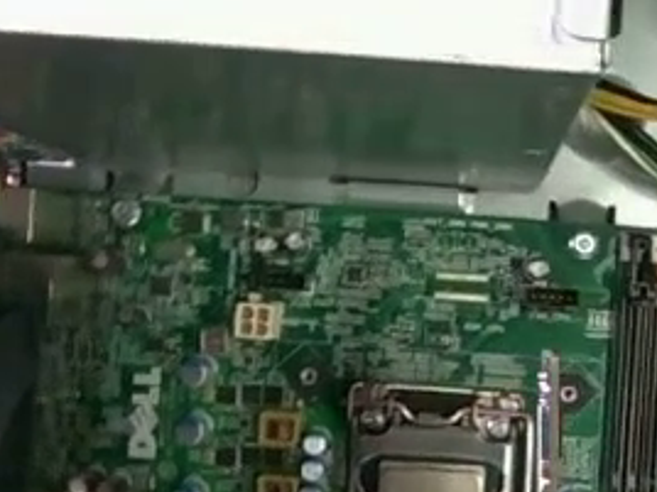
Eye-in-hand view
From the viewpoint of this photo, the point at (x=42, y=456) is 293 mm away.
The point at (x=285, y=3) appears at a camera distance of 145 mm.
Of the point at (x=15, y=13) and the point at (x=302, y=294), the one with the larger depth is the point at (x=302, y=294).
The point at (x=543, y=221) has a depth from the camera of 277 mm.
